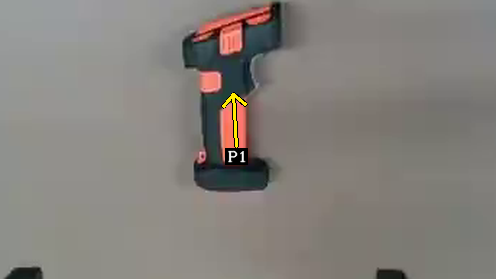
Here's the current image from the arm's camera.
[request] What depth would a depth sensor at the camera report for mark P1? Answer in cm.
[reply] 55.2
